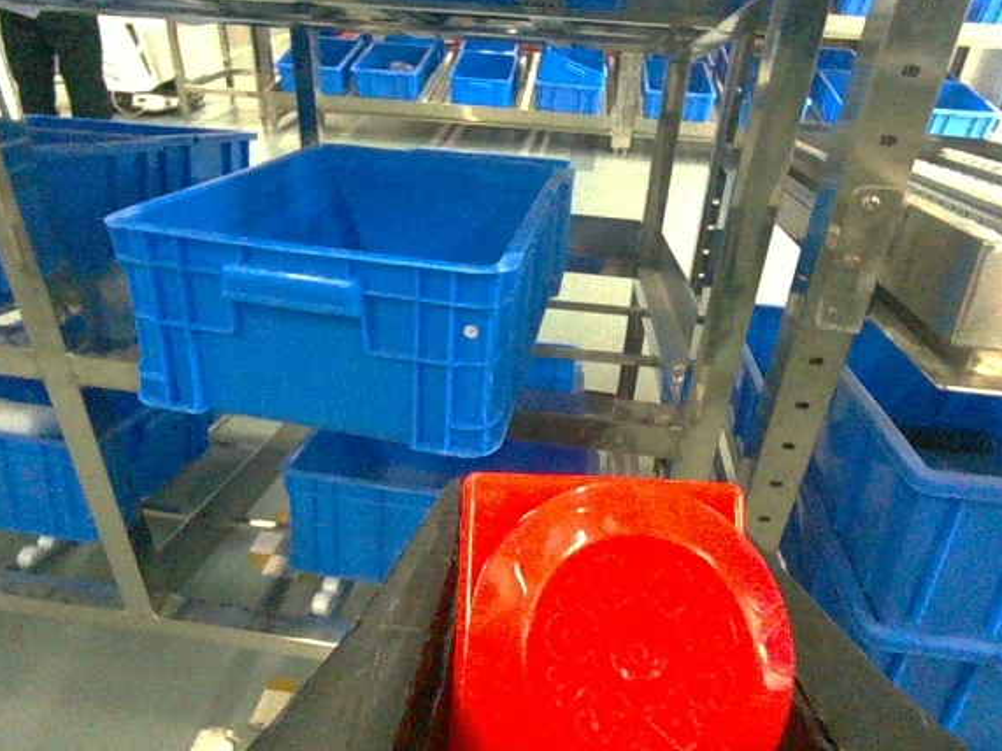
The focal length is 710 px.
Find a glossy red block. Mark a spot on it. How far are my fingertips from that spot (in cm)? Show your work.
Where the fingertips would meet: at (569, 508), depth ≈ 10.1 cm
Glossy red block: at (623, 620), depth ≈ 6.3 cm
Forward = object depth − fingertip depth = 6.3 − 10.1 = -3.8 cm
Right of the fingertips ≈ 0.2 cm
Down from the fingertips ≈ 0.2 cm
Total distance = √(forward² + right² + down²) = √((-3.8)² + 0.2² + 0.2²) = 3.8 cm
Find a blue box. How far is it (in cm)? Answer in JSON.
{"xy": [357, 290], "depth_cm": 50.2}
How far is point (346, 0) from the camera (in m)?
0.80
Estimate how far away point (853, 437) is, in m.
0.73
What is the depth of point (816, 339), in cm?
62.3
